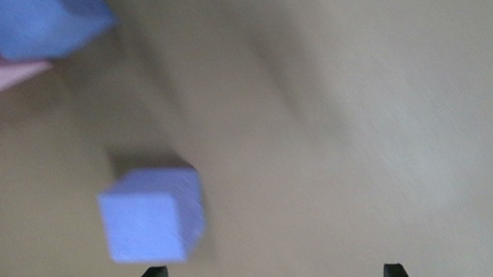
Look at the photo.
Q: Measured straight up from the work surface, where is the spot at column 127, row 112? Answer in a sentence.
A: Its height is 0 cm.
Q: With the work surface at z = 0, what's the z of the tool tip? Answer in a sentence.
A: The drop is 17 cm.
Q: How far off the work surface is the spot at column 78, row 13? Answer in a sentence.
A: It's 4 cm up.
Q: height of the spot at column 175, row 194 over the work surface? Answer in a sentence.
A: It's 5 cm up.
